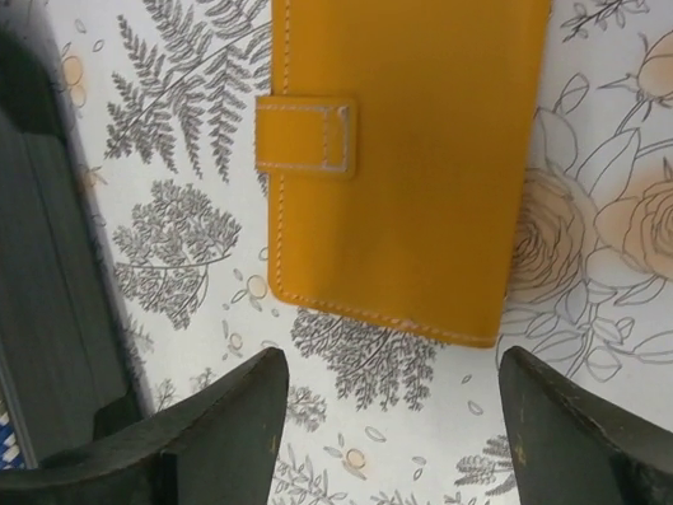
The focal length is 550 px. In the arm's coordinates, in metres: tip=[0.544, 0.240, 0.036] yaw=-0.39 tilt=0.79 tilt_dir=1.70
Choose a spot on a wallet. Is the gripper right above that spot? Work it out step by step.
Wallet: at (396, 110)
Going straight down, the gripper lands at: (413, 345)
Gap right in the image ~ -0.002 m
Gap up in the image ~ 0.066 m
Image right, in the arm's axes = (cos(yaw), sin(yaw)) = (cos(-0.39), sin(-0.39)) = (0.925, -0.380)
Image up, in the arm's axes = (-sin(yaw), cos(yaw)) = (0.380, 0.925)
Move = gap right * image right + gap up * image up = -0.002 * (0.925, -0.380) + 0.066 * (0.380, 0.925) = (0.023, 0.062) m
New position = tip + move = (0.544, 0.240) + (0.023, 0.062) = (0.567, 0.302) m
Length of the move = sqrt(0.023**2 + 0.062**2) = 0.066 m
Lined up (within 0.02 m)? 0.066 >= 0.02, so no
